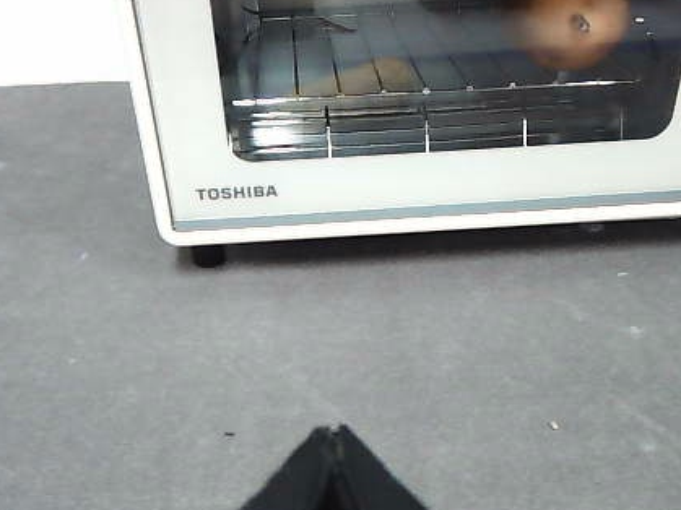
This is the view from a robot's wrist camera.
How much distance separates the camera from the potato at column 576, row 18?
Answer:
~35.1 centimetres.
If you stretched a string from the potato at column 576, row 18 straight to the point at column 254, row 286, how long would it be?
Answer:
~20.5 centimetres.
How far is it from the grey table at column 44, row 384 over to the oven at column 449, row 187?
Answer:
~22.1 centimetres.
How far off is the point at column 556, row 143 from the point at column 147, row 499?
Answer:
~25.9 centimetres.
